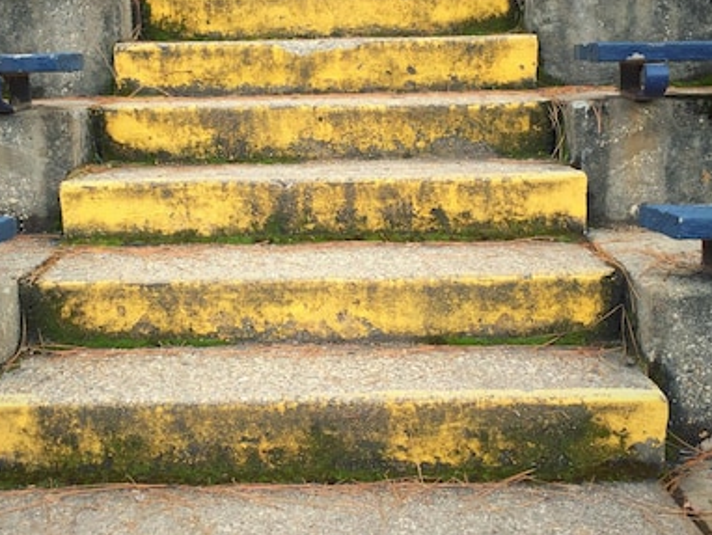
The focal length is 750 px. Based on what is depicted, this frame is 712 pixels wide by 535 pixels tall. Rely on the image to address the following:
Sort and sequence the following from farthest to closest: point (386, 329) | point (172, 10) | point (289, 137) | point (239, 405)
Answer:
point (172, 10) → point (289, 137) → point (386, 329) → point (239, 405)

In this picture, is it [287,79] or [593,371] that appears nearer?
[593,371]

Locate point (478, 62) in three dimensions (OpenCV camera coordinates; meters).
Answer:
(0.47, -0.79, 2.86)

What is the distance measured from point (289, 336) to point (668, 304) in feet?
3.11

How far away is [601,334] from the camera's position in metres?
2.05

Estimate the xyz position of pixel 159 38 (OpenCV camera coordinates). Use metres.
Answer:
(-0.83, -0.97, 3.10)

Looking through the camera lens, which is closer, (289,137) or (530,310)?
(530,310)

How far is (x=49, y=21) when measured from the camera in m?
2.77

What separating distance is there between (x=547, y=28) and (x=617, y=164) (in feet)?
2.62

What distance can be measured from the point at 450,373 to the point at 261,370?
0.47 m

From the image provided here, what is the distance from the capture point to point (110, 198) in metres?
2.24

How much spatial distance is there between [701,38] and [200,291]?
210 centimetres

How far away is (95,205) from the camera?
88.5 inches

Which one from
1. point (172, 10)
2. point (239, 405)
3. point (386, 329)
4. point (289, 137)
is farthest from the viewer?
point (172, 10)

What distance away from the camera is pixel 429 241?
230cm

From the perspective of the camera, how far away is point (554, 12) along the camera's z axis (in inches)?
113

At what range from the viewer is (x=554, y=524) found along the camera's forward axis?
1.62m

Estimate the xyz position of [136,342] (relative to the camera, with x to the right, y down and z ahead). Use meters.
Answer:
(-0.59, 0.20, 2.01)

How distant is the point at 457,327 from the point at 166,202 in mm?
944

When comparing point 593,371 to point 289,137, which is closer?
point 593,371

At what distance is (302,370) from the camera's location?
6.19 ft

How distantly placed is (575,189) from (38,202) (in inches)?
65.8

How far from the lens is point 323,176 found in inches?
90.7
